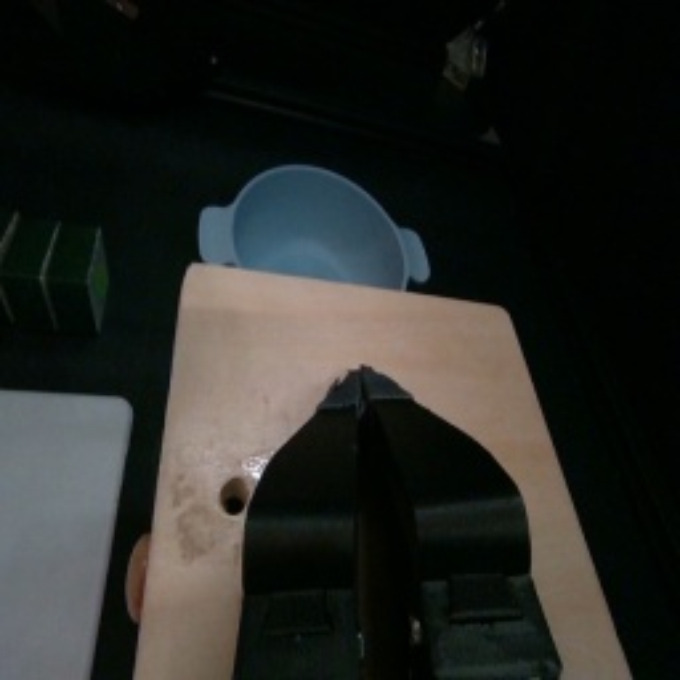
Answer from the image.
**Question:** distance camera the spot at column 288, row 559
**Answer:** roughly 7.1cm

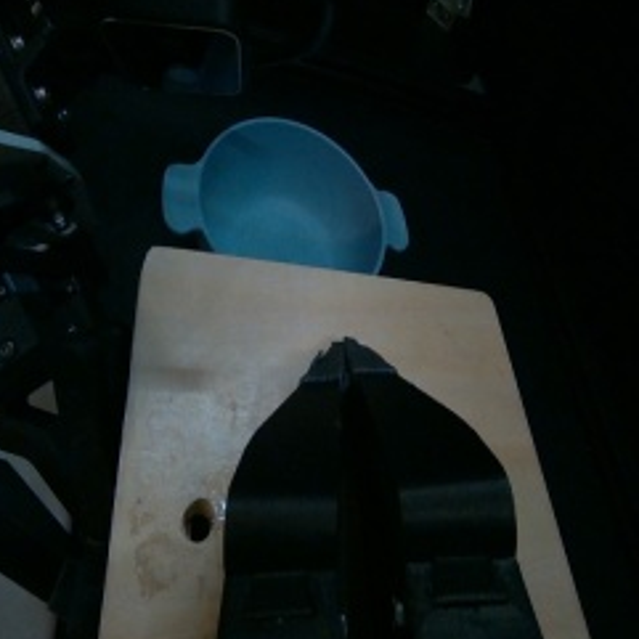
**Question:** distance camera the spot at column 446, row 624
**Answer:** roughly 6.6cm

